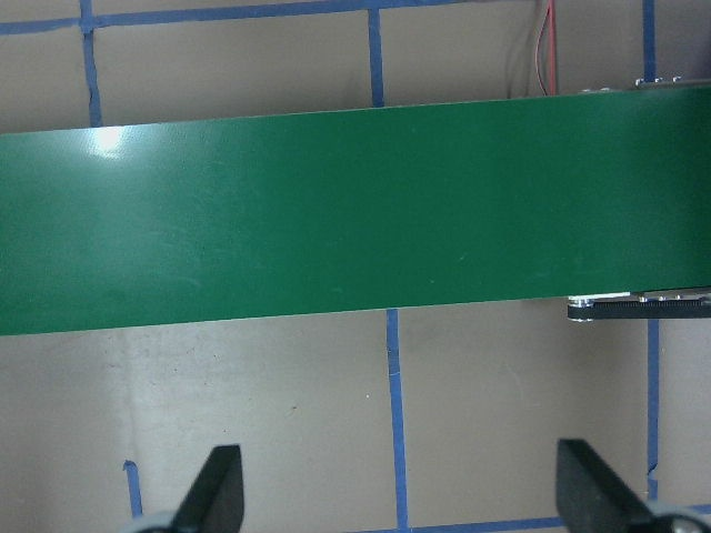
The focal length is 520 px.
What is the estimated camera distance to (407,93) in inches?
17.35

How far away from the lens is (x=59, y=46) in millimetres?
432

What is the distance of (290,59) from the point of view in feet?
1.429

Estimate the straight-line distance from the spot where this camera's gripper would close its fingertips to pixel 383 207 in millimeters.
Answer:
242

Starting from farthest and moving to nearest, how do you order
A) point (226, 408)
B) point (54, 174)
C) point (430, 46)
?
point (226, 408) → point (430, 46) → point (54, 174)

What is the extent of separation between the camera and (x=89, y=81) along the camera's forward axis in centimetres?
43.5

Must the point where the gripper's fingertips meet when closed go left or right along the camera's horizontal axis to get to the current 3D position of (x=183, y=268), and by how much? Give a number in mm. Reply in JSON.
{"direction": "left", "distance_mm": 140}

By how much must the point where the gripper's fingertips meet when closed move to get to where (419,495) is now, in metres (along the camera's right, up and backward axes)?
(0.047, -0.156, -0.323)

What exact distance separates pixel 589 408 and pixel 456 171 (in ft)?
0.869

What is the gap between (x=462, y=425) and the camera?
47.6cm

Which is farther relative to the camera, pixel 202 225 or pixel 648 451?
pixel 648 451

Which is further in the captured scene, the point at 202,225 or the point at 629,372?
the point at 629,372

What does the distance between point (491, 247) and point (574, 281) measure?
0.069 m

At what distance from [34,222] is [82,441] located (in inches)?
8.41

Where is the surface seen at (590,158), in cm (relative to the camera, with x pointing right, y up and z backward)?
(17.2, 8.1, -37.9)

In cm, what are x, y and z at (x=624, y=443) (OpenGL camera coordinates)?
(25.1, -16.4, -48.1)

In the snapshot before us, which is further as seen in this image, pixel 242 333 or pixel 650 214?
pixel 242 333

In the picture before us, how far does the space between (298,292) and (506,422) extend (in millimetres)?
239

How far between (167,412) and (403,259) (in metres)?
0.263

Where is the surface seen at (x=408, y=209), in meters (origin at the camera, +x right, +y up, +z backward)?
(0.038, 0.043, -0.379)

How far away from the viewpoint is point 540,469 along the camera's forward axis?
482mm

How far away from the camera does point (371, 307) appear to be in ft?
1.265

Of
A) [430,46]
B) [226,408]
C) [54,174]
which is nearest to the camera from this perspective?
[54,174]

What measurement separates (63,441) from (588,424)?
1.584 feet

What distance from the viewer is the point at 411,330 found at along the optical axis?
464 millimetres

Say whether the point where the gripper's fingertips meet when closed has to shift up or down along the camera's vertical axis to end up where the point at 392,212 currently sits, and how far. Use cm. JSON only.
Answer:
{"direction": "up", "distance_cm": 9.9}

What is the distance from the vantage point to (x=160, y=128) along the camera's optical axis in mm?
370
